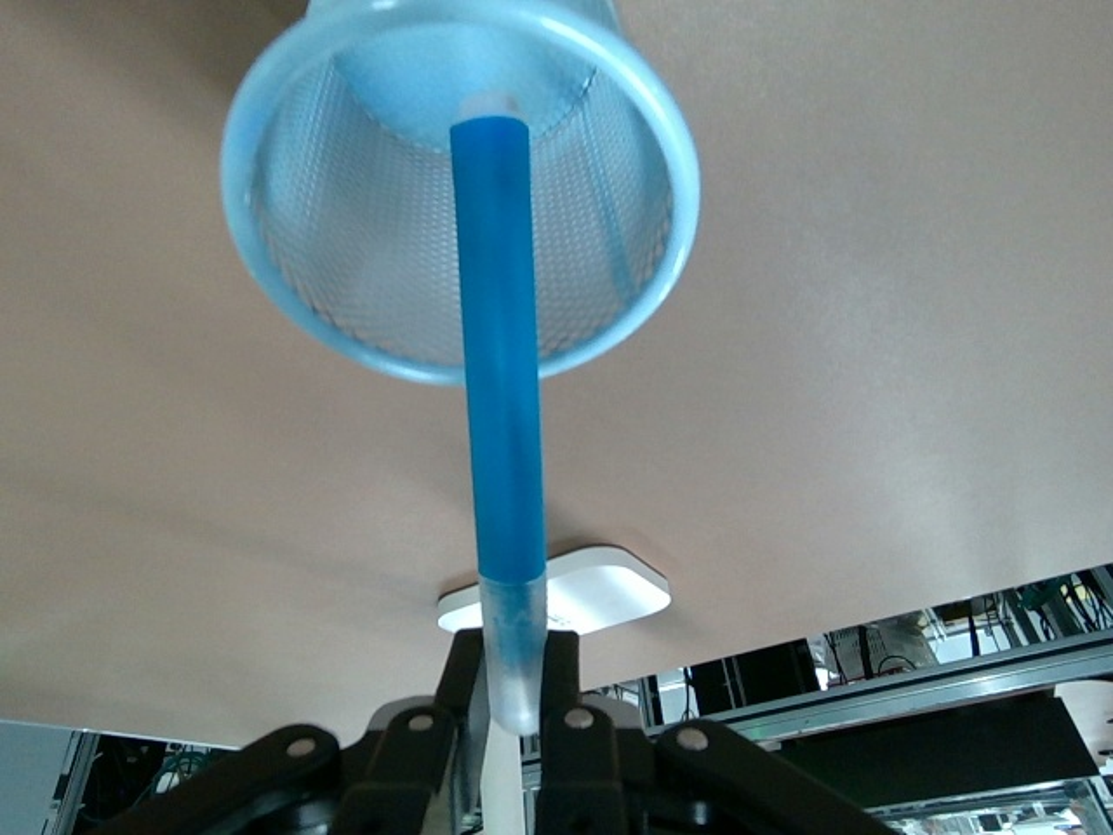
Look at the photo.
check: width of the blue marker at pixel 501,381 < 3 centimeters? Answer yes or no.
Yes.
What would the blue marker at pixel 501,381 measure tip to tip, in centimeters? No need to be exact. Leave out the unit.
12
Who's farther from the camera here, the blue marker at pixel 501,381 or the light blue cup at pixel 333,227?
light blue cup
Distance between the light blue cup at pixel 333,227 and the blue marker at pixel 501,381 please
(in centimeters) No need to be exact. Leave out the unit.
7
